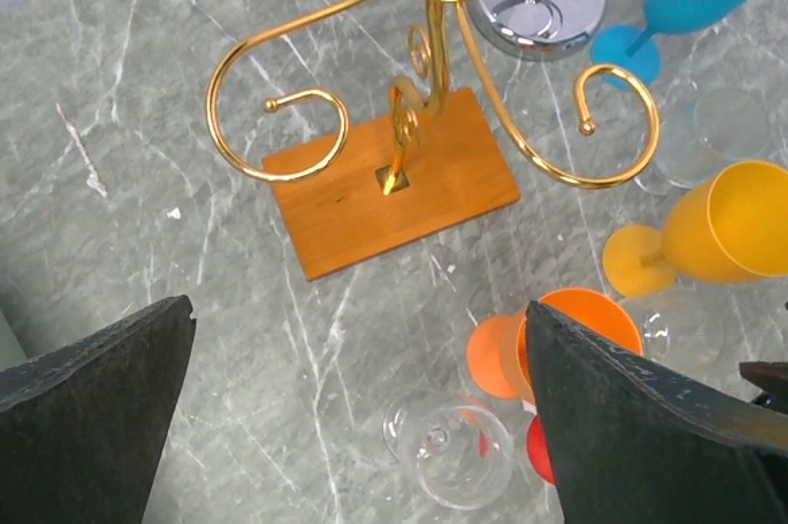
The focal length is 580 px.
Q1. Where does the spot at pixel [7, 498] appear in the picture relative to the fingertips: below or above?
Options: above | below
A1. below

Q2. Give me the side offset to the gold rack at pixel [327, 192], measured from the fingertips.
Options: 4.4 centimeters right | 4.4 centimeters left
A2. 4.4 centimeters left

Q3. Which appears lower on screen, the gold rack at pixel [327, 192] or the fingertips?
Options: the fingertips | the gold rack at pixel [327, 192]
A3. the fingertips

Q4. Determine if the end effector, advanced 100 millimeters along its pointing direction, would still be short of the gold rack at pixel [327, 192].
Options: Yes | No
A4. Yes

